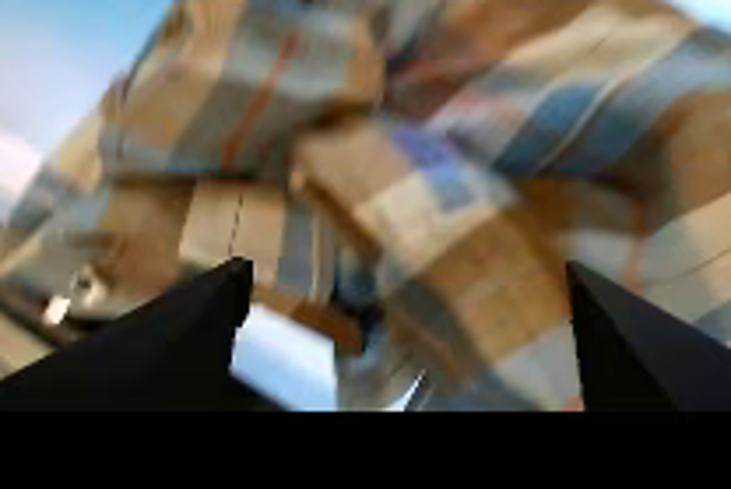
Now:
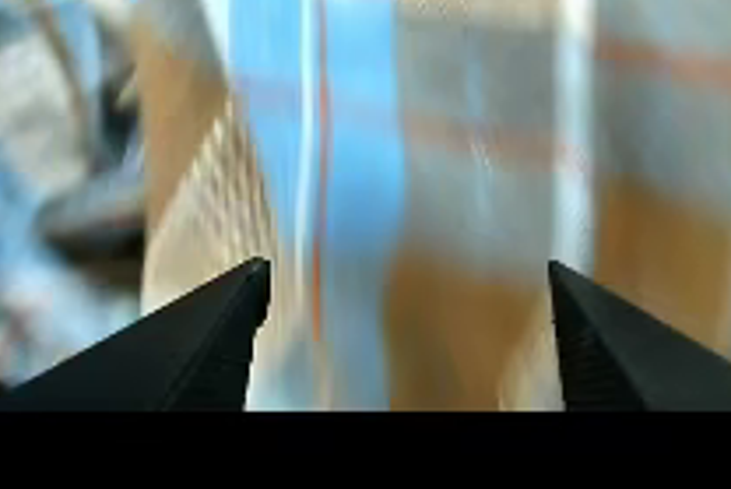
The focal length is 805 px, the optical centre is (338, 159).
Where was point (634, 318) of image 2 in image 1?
on the gripper
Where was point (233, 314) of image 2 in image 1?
on the gripper
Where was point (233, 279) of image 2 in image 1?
on the gripper
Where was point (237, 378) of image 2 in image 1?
on the gripper
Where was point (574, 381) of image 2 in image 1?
on the gripper
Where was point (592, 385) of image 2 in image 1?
on the gripper
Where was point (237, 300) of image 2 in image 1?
on the gripper
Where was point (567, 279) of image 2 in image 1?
on the gripper
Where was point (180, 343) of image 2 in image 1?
on the gripper
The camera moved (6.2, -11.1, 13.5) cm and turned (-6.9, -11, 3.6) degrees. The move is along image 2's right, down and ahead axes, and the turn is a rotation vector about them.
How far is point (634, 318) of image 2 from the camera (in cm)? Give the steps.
Match in image 1: it moves with the camera, so can't triangulate
Depth ≈ 13.4 cm
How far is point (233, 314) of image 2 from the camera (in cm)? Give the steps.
Match in image 1: it moves with the camera, so can't triangulate
Depth ≈ 14.2 cm
